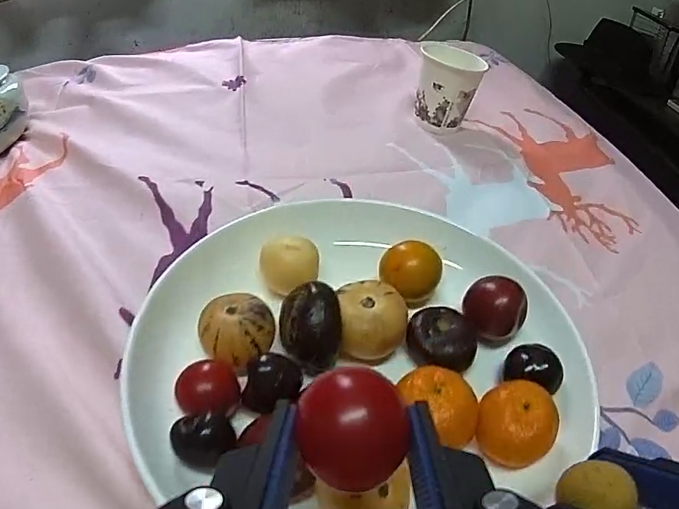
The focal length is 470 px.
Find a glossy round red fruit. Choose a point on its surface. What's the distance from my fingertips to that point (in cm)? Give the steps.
Where the fingertips would meet: at (349, 415), depth ≈ 13.1 cm
Glossy round red fruit: at (351, 427), depth ≈ 10.5 cm
Ahead = object depth − fingertip depth = 10.5 − 13.1 = -2.6 cm
Right of the fingertips ≈ 0.1 cm
Down from the fingertips ≈ -0.4 cm
Distance = √(ahead² + right² + down²) = √((-2.6)² + 0.1² + (-0.4)²) = 2.6 cm
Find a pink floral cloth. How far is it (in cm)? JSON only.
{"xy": [20, 340], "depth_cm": 24.8}
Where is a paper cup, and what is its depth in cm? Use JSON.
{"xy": [449, 78], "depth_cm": 42.2}
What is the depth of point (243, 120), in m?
0.451
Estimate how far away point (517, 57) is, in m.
1.192
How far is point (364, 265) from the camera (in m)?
0.313
